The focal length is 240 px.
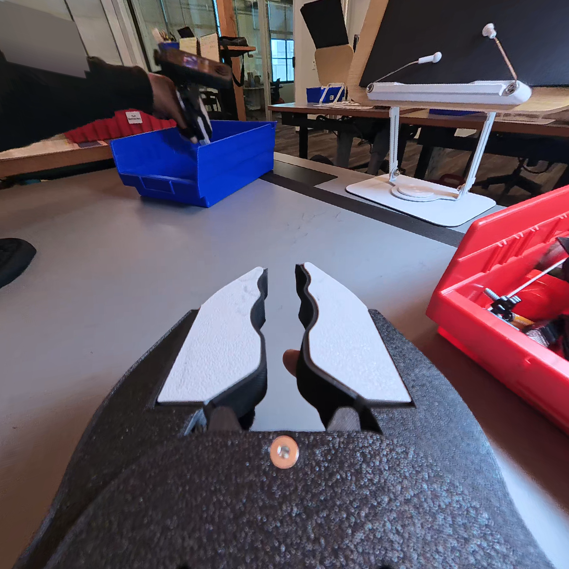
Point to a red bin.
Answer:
(492,307)

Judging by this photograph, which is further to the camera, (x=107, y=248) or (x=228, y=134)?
(x=228, y=134)

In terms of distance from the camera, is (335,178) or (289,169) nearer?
(335,178)

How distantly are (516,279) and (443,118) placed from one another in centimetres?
148.3

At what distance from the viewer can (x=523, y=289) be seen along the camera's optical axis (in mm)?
214

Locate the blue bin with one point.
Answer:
(196, 163)

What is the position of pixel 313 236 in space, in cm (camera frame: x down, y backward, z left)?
(-7.1, -35.6, -4.4)

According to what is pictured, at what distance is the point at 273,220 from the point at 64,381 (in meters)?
0.319

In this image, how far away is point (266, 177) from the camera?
571mm

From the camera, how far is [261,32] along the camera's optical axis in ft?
14.733

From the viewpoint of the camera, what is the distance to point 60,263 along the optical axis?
321 millimetres

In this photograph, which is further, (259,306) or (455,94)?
(455,94)

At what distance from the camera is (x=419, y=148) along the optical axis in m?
3.784

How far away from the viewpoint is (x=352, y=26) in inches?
158.20

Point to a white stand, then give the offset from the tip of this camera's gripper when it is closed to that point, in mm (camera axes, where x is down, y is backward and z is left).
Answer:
(431,191), offset (-168, -307, -278)

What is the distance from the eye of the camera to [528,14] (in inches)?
10.33

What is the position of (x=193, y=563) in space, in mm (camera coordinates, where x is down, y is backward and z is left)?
(43, -37, 14)

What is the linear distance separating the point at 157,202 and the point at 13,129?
0.647ft

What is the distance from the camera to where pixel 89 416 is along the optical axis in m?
0.170

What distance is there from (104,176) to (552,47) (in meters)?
0.842

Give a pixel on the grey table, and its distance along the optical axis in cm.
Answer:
[185,261], 31.6 cm
